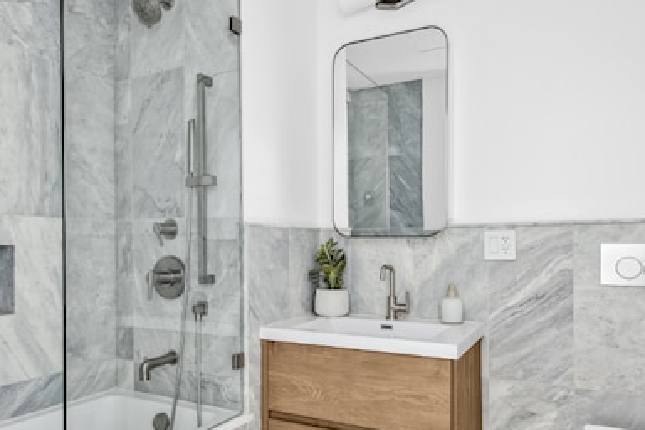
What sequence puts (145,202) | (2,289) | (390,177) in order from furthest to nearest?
(390,177), (2,289), (145,202)

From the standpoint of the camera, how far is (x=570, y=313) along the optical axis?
1.88 meters

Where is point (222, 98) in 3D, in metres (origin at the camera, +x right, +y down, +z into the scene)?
(-0.37, -0.42, 1.88)

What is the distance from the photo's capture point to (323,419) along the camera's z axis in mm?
1764

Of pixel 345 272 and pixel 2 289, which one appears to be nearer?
pixel 2 289

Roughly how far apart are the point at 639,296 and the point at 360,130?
51.3 inches

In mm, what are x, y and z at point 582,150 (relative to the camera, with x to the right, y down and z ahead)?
(973, -235, 1937)

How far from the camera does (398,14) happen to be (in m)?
2.31

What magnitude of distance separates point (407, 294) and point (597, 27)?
1244mm

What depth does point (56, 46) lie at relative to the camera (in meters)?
2.11

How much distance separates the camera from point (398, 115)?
227 centimetres

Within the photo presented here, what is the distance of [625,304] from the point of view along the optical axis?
181 centimetres

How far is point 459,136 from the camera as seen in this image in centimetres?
216

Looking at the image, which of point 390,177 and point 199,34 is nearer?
point 199,34

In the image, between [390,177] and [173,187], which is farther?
[390,177]

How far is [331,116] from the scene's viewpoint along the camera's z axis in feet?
8.03

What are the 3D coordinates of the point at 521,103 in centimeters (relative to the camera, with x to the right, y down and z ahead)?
(79, -43, 205)

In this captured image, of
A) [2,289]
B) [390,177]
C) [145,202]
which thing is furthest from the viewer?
[390,177]

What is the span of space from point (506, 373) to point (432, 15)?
1522 mm

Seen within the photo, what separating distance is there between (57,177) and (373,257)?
4.52 feet

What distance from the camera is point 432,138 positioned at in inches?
86.4

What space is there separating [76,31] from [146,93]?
262 millimetres

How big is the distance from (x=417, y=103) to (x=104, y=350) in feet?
5.22
